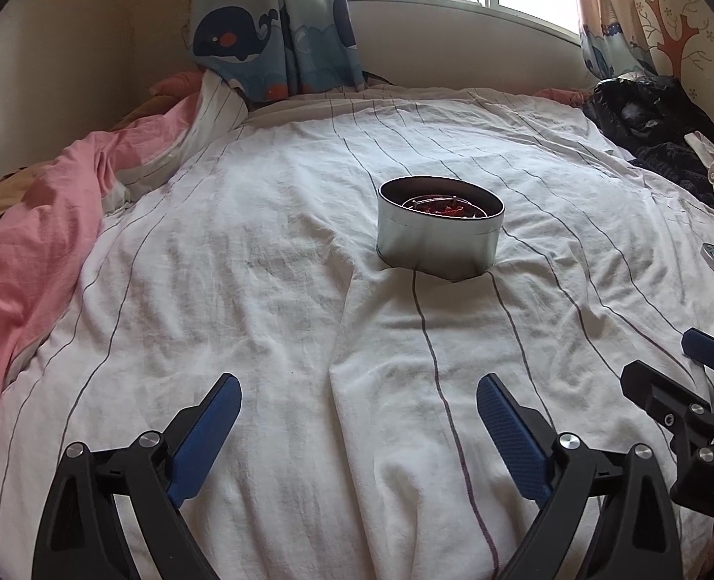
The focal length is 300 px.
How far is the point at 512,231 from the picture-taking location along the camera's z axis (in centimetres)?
24.0

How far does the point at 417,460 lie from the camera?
10.0 cm

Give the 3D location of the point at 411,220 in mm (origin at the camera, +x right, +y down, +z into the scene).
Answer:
(35, -44, 188)

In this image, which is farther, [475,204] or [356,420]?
[475,204]

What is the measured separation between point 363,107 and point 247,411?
0.77m

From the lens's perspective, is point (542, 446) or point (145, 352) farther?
point (145, 352)

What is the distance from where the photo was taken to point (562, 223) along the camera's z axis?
0.741 ft

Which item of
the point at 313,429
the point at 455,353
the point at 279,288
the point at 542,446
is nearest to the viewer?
the point at 542,446

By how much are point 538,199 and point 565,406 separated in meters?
0.24

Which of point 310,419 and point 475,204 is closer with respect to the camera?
point 310,419

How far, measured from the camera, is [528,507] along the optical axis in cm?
7.4

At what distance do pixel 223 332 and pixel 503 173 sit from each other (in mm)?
364

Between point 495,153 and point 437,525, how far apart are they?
480mm

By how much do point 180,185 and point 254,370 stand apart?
1.284 ft

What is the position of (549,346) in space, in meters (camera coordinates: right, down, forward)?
(0.111, 0.032, 0.148)

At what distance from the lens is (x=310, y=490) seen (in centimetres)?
9.0

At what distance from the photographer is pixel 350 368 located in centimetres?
13.8

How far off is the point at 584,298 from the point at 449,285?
97 millimetres

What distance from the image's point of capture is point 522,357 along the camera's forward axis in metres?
0.14

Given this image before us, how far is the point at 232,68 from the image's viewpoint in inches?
25.35

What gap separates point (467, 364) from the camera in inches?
5.64

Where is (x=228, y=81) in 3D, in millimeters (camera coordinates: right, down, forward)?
(-345, -563, 625)

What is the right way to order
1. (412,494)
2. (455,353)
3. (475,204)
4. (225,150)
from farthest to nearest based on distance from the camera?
1. (225,150)
2. (475,204)
3. (455,353)
4. (412,494)
